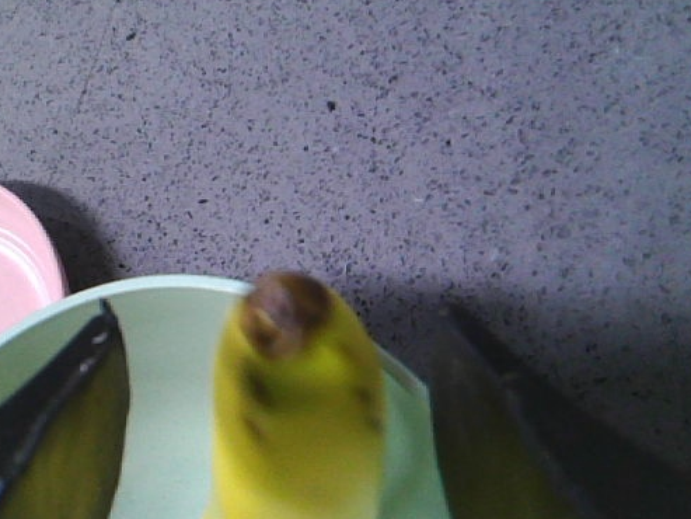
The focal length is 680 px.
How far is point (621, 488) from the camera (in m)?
0.064
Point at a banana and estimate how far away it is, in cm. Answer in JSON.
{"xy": [297, 376], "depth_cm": 12.7}
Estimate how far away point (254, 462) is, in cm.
13.0
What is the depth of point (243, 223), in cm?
28.7
